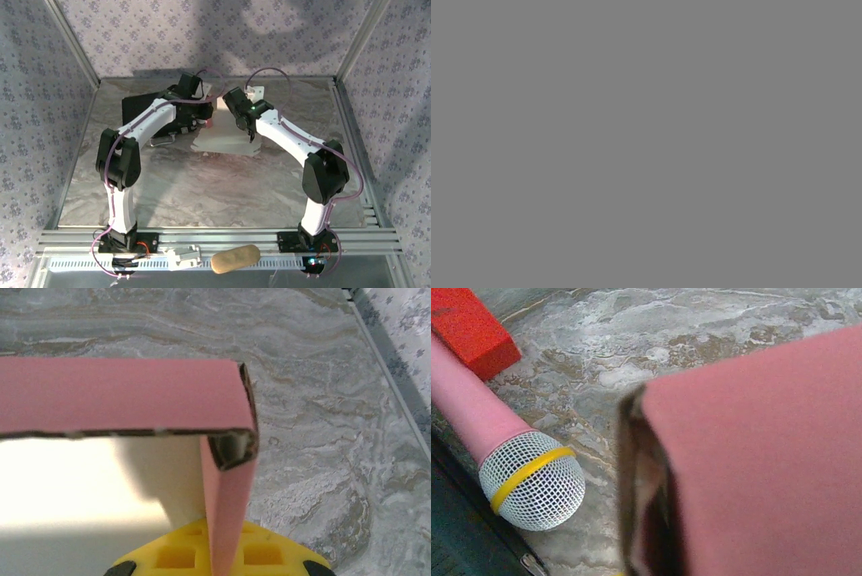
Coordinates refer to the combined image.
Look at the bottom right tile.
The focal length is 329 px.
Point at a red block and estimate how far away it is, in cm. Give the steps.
Pixel: (463, 319)
Opposite edges: (443, 339), (483, 303)
Size in pixels = sqrt((483 - 443)^2 + (339 - 303)^2) = 54 px
Physical size ≈ 3.1 cm
Distance from the camera = focal length * physical size / size in pixels = 329 * 3.1 / 54 = 18.9 cm
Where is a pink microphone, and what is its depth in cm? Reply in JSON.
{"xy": [534, 490], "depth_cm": 16.6}
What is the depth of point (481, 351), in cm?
18.9
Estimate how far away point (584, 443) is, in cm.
22.3
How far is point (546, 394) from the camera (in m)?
0.222
